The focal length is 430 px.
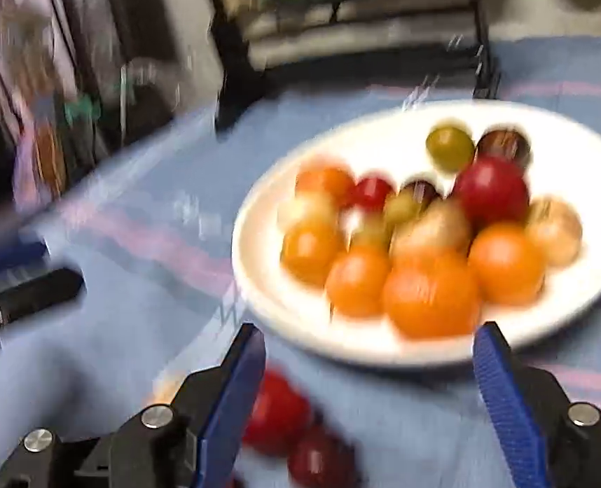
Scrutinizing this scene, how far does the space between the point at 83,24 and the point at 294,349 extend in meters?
1.923

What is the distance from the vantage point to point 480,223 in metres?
0.204

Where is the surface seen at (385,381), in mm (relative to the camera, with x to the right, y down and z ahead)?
(39, 67, 197)

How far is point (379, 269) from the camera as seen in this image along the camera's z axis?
0.211 metres

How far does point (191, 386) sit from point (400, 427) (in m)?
0.118

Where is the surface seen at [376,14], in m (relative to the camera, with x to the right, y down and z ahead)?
(0.079, -0.261, 0.434)

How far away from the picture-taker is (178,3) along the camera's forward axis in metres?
1.444

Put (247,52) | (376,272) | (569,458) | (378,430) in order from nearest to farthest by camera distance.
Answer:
(569,458) < (378,430) < (376,272) < (247,52)

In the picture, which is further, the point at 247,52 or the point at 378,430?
the point at 247,52

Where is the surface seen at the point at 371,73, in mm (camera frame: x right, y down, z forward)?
(81, -203, 481)

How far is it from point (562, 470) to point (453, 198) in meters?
0.177

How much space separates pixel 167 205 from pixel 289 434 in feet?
1.010

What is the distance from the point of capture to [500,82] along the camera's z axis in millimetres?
416

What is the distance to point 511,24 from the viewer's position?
2.879 feet

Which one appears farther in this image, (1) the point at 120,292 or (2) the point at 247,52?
(2) the point at 247,52

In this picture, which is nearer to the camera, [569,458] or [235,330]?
[569,458]

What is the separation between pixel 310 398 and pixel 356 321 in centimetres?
4.6

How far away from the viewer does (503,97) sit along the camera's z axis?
0.387 m

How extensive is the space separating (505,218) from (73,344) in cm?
30.6

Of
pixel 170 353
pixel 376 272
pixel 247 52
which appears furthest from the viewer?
pixel 247 52

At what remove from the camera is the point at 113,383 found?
24.8 cm

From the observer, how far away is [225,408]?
3.42 inches

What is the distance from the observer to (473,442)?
0.507 ft
